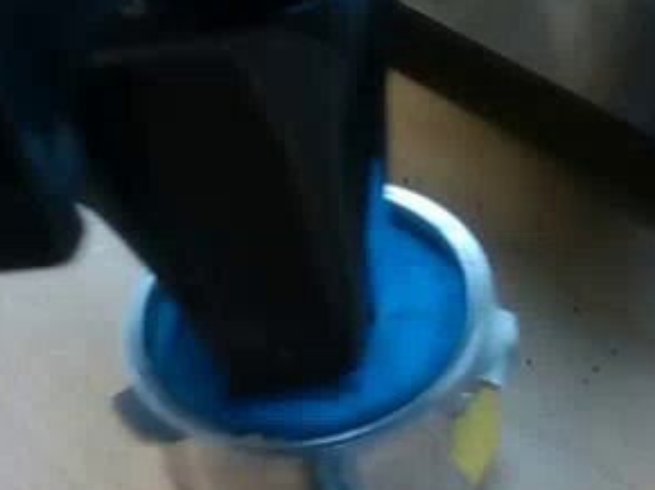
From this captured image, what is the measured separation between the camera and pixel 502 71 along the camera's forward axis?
0.957 feet

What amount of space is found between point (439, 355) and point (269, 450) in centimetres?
3.0

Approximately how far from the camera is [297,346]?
19.9 centimetres

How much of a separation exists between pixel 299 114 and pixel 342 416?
0.061 metres

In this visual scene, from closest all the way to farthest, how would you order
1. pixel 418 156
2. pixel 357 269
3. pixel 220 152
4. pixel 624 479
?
pixel 220 152
pixel 357 269
pixel 624 479
pixel 418 156

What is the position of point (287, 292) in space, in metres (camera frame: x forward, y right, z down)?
(0.189, -0.005, 0.007)

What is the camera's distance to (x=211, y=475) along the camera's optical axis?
0.714ft

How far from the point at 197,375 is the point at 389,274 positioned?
1.37 inches

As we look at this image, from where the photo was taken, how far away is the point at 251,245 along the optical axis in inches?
7.12

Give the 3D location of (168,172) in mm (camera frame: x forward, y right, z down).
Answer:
(170, -20, -9)

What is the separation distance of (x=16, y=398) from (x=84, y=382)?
0.042 feet

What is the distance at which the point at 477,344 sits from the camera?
213mm

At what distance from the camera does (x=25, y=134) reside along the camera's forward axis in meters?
0.112

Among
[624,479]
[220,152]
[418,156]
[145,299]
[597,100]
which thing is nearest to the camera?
[220,152]

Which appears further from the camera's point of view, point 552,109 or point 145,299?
point 552,109

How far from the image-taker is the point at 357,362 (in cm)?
20.6

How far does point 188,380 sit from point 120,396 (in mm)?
21

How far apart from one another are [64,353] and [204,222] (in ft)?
0.311

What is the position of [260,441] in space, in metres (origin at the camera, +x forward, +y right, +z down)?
(0.206, -0.010, 0.030)

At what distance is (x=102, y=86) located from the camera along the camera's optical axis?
159mm

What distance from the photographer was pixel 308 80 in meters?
0.155

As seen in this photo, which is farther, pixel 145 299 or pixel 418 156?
pixel 418 156
